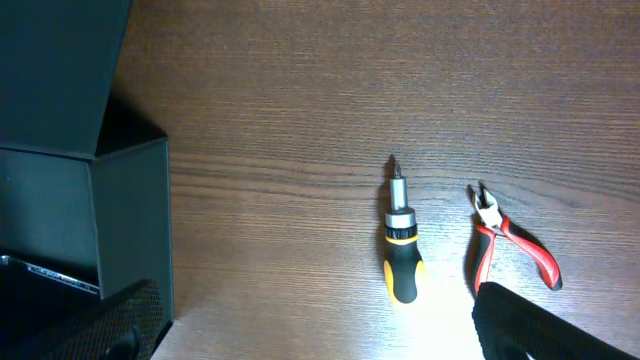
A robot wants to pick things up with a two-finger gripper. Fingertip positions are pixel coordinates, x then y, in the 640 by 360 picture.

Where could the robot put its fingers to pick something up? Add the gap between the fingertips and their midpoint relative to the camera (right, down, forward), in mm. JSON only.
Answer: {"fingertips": [[462, 281], [535, 224]], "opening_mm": 73, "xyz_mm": [147, 61, 262]}

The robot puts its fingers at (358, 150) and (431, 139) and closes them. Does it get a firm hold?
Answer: No

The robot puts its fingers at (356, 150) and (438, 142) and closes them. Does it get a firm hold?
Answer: No

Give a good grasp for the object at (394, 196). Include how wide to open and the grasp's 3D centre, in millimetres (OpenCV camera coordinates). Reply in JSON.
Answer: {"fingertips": [[370, 238], [431, 235]], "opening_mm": 48, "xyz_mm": [66, 46, 257]}

